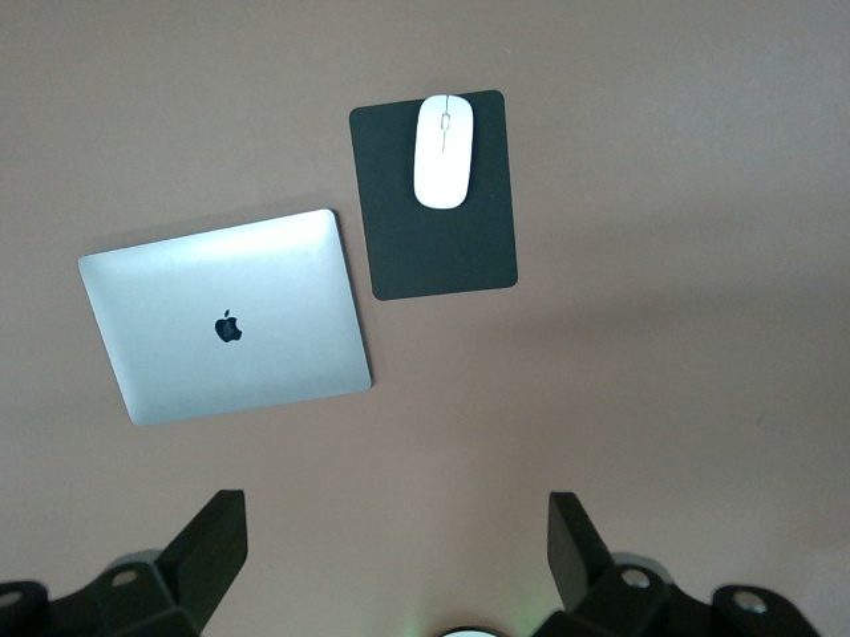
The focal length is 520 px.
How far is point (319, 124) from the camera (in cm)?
54.7
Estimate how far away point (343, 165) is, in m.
0.556
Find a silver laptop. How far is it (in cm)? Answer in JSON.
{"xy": [231, 319], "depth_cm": 59.1}
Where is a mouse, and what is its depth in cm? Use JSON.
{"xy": [444, 125], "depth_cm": 52.1}
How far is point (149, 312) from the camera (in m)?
0.595
